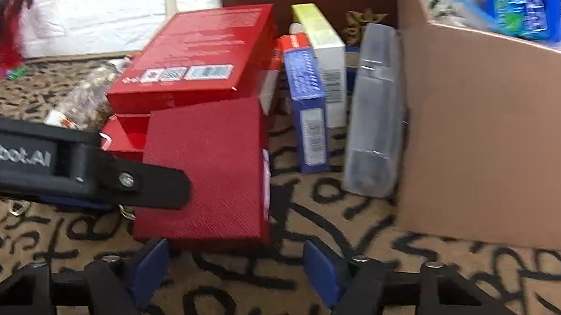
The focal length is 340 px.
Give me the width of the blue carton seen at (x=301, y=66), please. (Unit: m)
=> 0.019 metres
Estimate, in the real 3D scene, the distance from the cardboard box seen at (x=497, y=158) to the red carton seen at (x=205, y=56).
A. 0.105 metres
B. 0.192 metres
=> B. 0.192 metres
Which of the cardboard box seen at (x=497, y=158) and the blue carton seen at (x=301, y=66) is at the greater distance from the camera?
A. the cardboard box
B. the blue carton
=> B. the blue carton
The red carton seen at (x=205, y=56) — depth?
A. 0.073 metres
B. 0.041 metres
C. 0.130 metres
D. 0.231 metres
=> D. 0.231 metres
